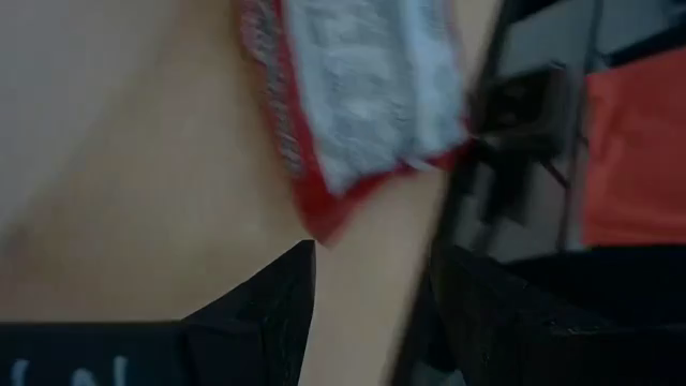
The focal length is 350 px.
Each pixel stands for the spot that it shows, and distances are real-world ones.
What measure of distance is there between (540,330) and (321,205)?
0.283ft

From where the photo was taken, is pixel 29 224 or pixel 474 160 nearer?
pixel 29 224

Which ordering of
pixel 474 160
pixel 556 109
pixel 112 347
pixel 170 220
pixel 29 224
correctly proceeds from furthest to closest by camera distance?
pixel 474 160 > pixel 556 109 > pixel 170 220 > pixel 29 224 > pixel 112 347

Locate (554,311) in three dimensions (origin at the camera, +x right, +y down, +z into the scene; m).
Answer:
(0.038, 0.021, 0.062)

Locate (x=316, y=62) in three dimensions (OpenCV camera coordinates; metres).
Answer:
(-0.010, -0.046, 0.119)

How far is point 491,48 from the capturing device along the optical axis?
24.0 centimetres

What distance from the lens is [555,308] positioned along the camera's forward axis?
0.064 m

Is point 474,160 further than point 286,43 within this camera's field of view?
Yes

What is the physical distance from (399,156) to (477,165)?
0.228 ft

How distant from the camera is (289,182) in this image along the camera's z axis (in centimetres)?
14.4

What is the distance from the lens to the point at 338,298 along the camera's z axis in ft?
0.504

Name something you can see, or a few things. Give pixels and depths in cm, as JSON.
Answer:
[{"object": "packet", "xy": [354, 97], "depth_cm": 12.8}]

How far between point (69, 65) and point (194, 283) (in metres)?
0.078

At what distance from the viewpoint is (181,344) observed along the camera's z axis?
0.034 meters

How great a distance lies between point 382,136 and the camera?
0.454ft

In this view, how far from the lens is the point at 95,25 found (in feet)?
0.358

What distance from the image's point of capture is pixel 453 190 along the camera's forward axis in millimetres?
200

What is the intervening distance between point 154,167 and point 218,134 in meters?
0.025
